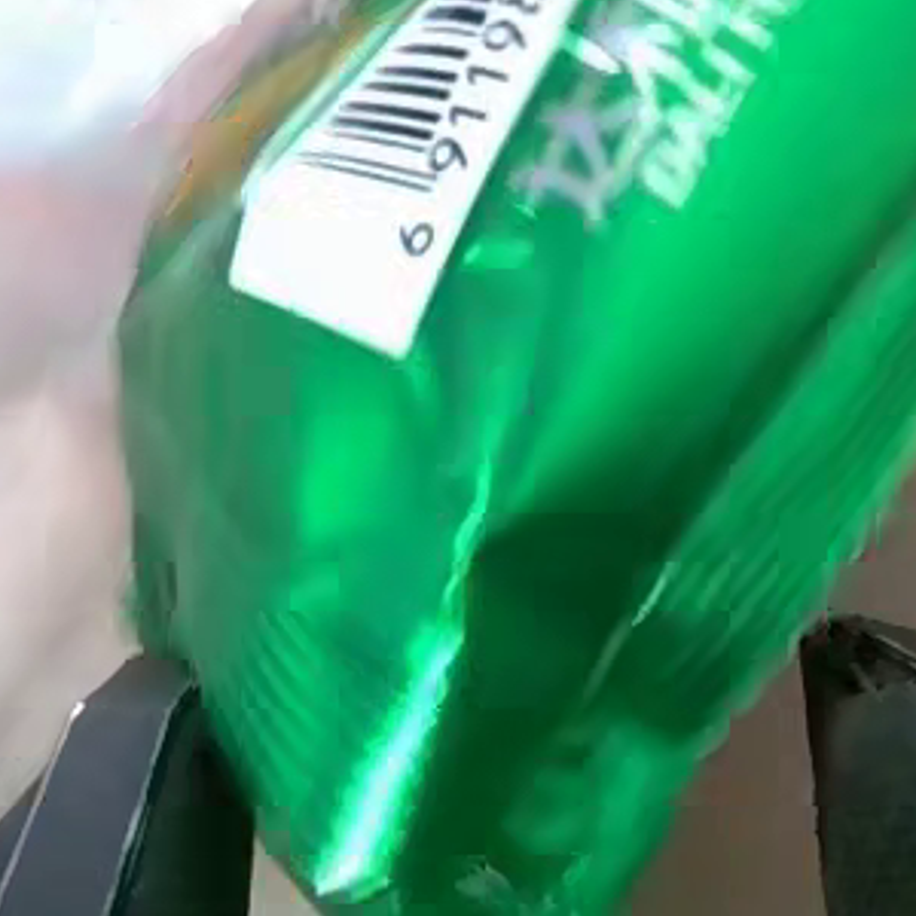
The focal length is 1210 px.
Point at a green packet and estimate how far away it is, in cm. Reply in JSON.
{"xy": [569, 340], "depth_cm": 6.8}
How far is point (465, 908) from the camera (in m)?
0.071
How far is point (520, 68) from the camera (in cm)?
7.2
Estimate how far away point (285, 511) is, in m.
0.073
